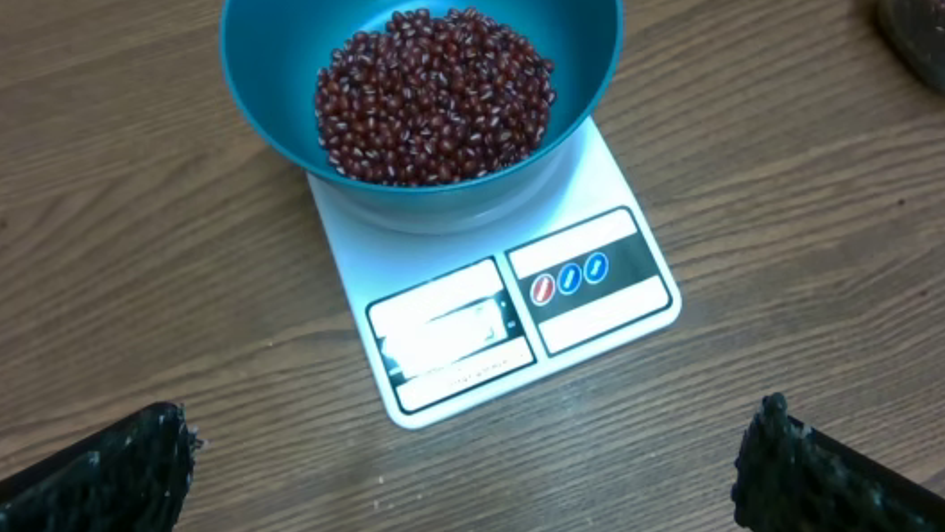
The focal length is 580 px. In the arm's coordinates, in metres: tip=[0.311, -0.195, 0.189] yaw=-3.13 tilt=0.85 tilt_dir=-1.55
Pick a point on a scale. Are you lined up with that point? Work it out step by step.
Scale: at (605, 274)
Going straight down, the gripper lands at: (476, 459)
Gap right in the image ≈ 0.063 m
Gap up in the image ≈ 0.085 m
Image right, in the arm's axes = (cos(yaw), sin(yaw)) = (cos(-3.13), sin(-3.13)) = (-1.000, -0.012)
Image up, in the arm's axes = (-sin(yaw), cos(yaw)) = (0.012, -1.000)
Move = gap right · image right + gap up · image up = 0.063 · (-1.000, -0.012) + 0.085 · (0.012, -1.000) = (-0.062, -0.086) m
Target = tip + move = (0.311, -0.195) + (-0.062, -0.086) = (0.249, -0.281) m
Distance to move = √((-0.062)² + (-0.086)²) = 0.106 m
Lined up (within 0.02 m)? 0.106 ≥ 0.02, so no
